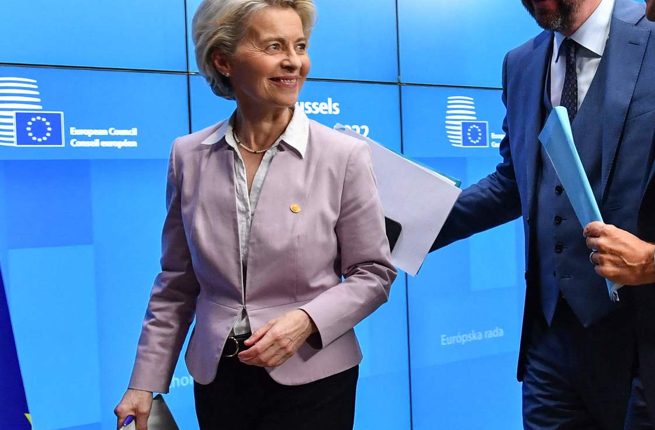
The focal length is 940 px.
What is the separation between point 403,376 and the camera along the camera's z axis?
3.38 metres

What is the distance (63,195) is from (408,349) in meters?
1.34

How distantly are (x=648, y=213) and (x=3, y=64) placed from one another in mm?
1731

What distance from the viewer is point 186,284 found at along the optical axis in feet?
7.17

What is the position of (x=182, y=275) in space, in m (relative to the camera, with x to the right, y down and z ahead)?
(-0.33, 0.14, 2.18)

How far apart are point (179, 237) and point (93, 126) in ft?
2.40

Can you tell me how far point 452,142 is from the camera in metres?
3.58

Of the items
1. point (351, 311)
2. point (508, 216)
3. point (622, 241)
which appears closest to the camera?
point (622, 241)

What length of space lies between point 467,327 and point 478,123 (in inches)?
31.3

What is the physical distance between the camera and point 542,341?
2.21 meters

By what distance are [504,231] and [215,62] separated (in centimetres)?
189

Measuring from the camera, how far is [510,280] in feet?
12.2

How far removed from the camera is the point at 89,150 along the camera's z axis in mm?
2741

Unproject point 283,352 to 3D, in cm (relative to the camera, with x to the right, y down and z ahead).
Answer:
(-9, 28, 193)

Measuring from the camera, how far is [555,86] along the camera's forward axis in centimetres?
224

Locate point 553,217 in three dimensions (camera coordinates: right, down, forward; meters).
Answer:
(0.52, 0.01, 2.14)

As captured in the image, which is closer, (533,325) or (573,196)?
(573,196)

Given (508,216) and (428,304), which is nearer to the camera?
(508,216)

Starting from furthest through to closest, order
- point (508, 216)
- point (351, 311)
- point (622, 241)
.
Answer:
point (508, 216), point (351, 311), point (622, 241)

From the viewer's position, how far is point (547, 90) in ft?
7.42

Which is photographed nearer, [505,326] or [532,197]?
[532,197]

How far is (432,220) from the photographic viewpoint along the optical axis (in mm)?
2306

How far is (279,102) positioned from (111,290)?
3.32 ft
